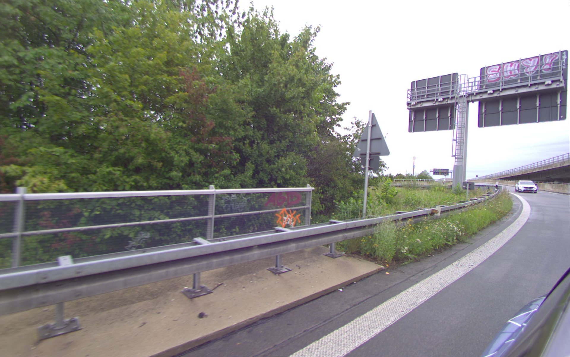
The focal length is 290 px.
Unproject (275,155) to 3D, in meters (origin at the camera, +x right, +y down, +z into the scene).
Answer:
(-0.15, -0.48, 7.49)

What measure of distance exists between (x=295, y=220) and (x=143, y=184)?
12.8ft

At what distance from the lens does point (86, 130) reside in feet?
15.6

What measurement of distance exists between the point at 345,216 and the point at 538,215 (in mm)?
10169

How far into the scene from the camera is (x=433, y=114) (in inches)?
950

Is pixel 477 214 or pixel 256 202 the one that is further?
pixel 477 214

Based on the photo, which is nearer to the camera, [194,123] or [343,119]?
[194,123]

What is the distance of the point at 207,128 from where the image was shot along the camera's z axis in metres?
5.73

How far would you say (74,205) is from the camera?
4.37 meters

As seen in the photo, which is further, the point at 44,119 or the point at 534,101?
the point at 534,101

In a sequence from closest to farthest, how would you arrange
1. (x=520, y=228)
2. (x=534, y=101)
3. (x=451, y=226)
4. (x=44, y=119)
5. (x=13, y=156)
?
(x=13, y=156) → (x=44, y=119) → (x=451, y=226) → (x=520, y=228) → (x=534, y=101)

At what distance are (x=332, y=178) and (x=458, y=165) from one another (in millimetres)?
16344

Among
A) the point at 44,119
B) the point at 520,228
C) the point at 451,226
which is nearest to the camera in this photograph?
the point at 44,119

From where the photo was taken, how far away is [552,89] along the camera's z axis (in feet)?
61.7

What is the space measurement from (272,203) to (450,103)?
22.1 meters

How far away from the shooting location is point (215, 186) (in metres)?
5.47

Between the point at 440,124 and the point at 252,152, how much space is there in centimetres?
2213

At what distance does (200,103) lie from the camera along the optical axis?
5.41 m

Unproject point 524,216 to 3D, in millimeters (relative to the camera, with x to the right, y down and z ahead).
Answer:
(9976, 1624, 12080)

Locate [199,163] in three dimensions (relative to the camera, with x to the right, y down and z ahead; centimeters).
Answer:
(-151, -21, 544)

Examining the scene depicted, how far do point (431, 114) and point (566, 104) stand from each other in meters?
8.01

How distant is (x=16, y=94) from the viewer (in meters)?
7.01

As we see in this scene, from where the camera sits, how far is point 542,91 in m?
19.1
